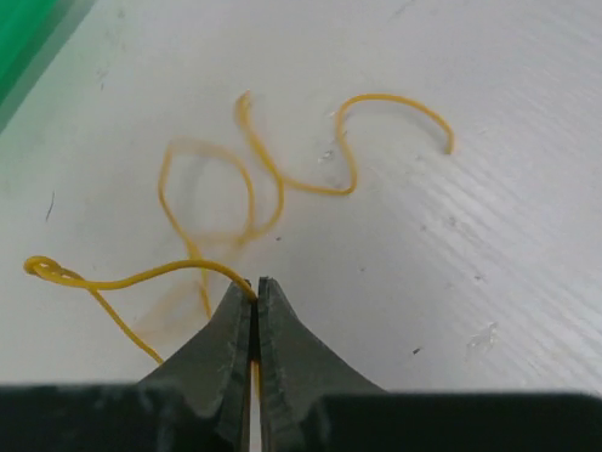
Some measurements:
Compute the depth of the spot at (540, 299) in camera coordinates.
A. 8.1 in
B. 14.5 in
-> A
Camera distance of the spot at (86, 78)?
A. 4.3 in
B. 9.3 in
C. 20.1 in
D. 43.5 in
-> B
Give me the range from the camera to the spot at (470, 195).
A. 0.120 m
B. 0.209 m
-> B
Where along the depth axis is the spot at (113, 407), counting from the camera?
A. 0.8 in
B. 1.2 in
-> B
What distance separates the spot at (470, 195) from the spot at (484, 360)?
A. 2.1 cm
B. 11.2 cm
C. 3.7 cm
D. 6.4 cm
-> D
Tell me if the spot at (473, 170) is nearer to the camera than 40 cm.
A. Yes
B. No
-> A
